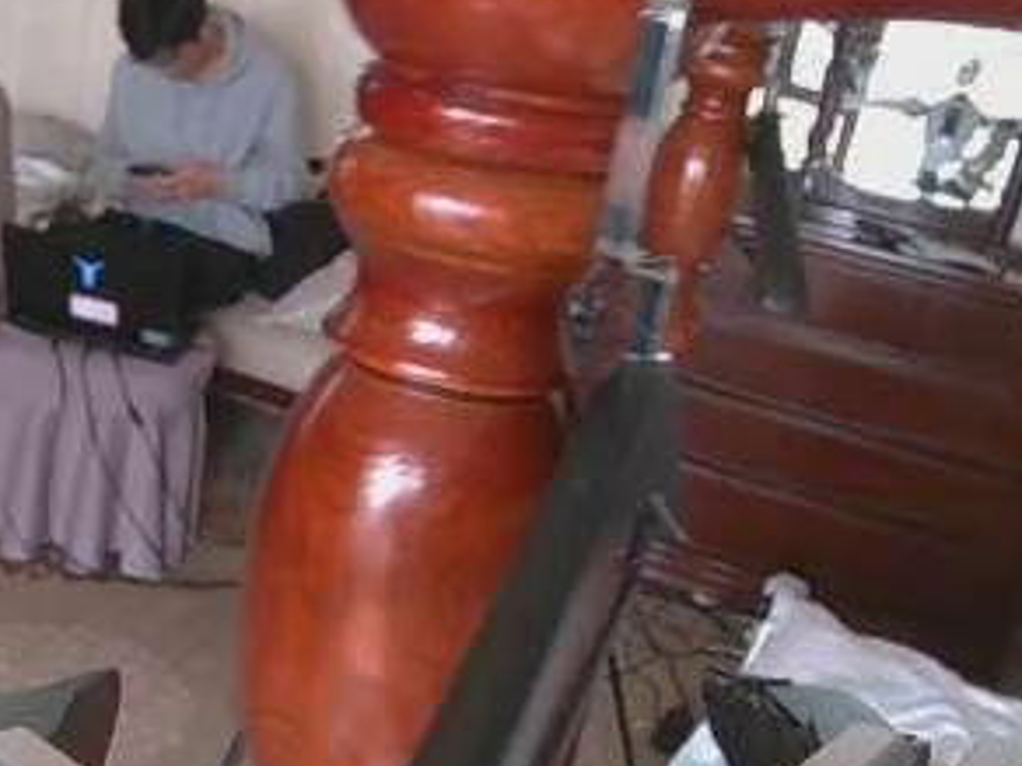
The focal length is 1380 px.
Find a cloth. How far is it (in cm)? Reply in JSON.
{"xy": [232, 120], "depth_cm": 309.9}
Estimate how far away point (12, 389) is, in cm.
264.5
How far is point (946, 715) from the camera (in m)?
1.56
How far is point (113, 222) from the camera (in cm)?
291.6
